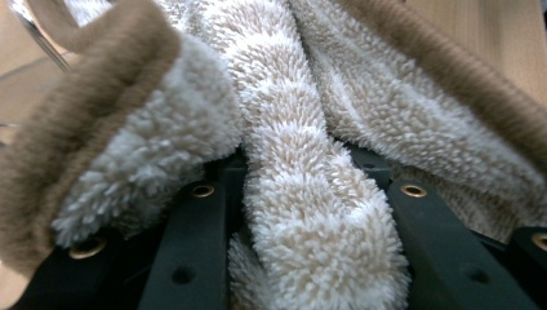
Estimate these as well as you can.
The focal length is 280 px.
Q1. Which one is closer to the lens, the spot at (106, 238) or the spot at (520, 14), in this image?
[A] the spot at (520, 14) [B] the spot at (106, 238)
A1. [B]

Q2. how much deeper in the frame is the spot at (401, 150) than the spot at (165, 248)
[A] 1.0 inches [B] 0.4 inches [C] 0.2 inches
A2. [A]

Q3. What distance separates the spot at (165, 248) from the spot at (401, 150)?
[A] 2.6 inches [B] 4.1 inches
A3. [A]

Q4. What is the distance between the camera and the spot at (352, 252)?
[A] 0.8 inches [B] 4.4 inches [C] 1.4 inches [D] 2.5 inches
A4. [D]

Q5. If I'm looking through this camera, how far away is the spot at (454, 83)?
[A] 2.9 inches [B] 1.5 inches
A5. [A]

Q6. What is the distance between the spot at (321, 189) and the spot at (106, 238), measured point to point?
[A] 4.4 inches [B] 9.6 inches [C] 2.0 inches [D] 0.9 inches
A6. [C]

